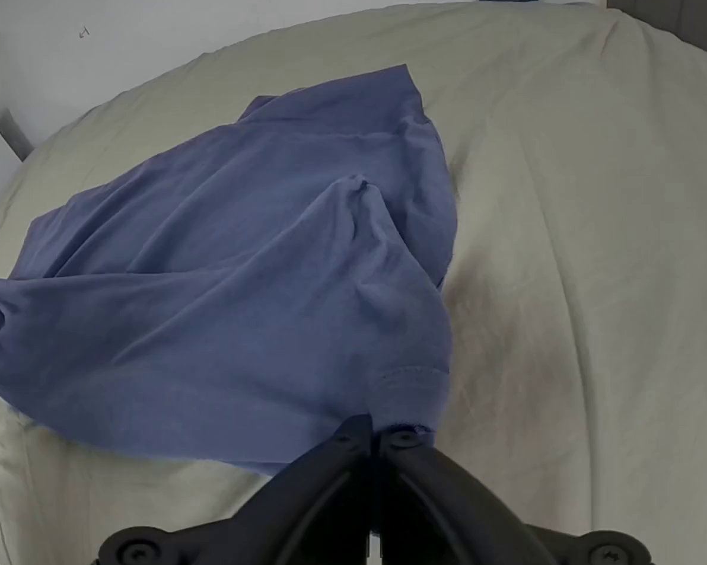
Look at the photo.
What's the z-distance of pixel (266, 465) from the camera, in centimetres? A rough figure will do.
16
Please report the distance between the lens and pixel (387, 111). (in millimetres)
278
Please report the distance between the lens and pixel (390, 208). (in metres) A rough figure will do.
0.22
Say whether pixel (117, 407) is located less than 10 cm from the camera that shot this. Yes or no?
no
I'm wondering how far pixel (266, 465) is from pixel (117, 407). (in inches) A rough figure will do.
5
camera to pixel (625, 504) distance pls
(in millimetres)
110
